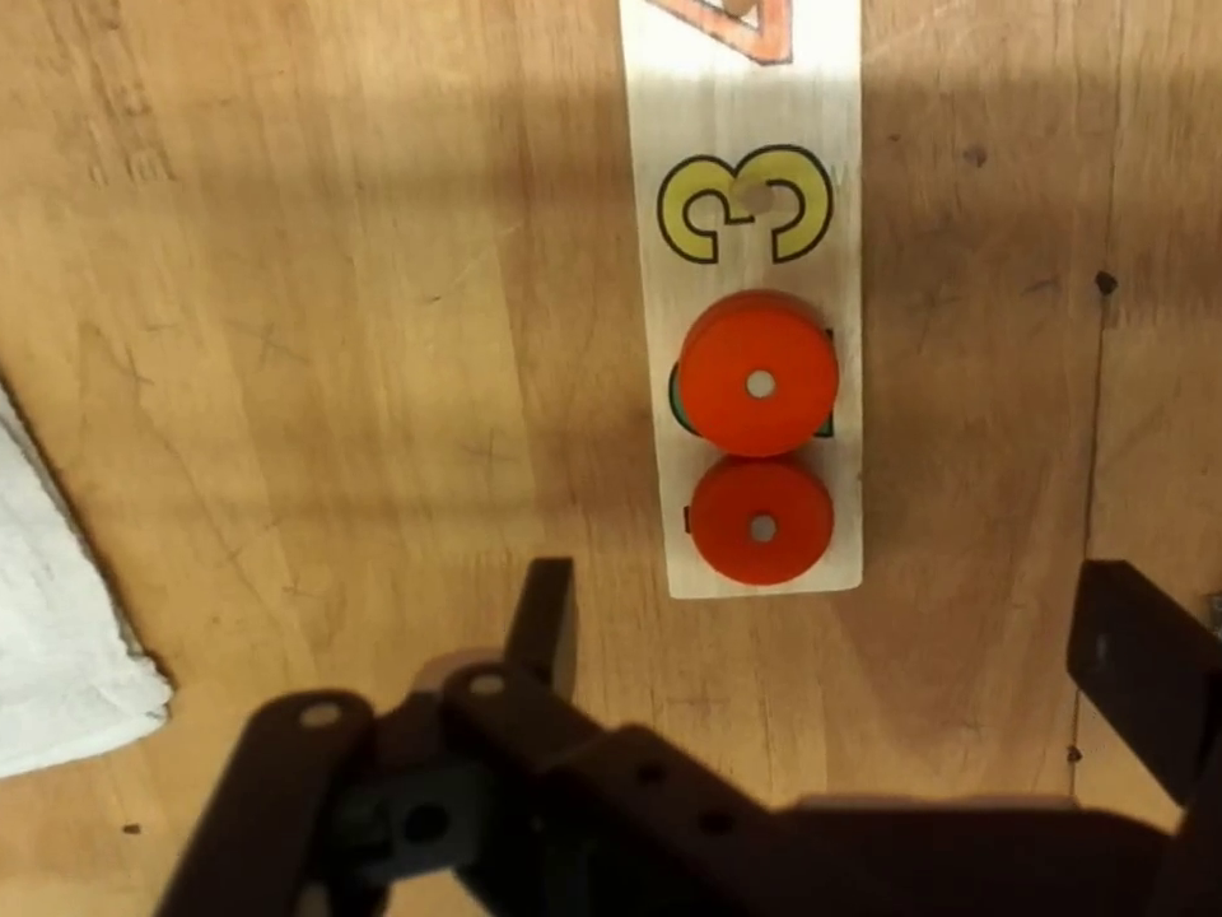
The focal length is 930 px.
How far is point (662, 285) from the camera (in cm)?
22.9
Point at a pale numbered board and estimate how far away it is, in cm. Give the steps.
Location: (741, 80)
Edge pixels: (643, 299), (861, 296)
Size in pixels = √((861 − 643)² + (299 − 296)²) = 218 px
Real size ≈ 5.3 cm
Depth = focal length × real size ÷ size in pixels = 930 × 5.3 ÷ 218 = 22.6 cm
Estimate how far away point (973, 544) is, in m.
0.262
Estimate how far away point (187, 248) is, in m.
0.240
